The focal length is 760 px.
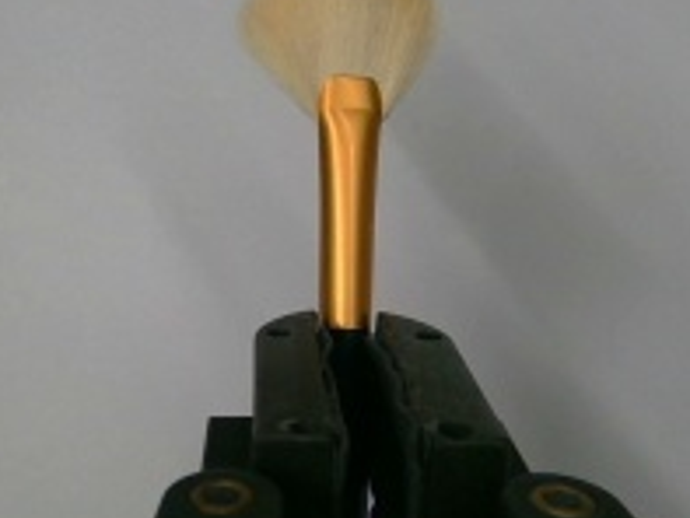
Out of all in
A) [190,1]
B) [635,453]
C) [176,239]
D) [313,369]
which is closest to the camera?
[313,369]

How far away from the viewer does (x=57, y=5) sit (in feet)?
0.652

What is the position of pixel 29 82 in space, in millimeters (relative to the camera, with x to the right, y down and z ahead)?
(-81, -45, 191)

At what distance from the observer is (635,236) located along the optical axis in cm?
16.8

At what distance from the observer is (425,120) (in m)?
0.181

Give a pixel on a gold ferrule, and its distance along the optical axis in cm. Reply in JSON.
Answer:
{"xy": [348, 194], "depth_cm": 9.2}

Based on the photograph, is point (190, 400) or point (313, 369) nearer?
point (313, 369)

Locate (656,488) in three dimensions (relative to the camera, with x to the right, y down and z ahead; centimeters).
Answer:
(6.0, 4.5, 15.0)

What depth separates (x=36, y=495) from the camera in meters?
0.154

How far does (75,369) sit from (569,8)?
14.2 cm

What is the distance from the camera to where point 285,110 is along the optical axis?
0.603ft

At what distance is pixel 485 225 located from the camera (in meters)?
0.171

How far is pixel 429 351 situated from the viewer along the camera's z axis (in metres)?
0.092

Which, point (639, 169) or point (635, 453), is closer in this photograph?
point (635, 453)

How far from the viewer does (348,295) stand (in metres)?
0.093

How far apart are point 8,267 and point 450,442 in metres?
0.136

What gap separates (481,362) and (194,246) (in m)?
0.068

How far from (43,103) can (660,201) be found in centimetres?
14.6
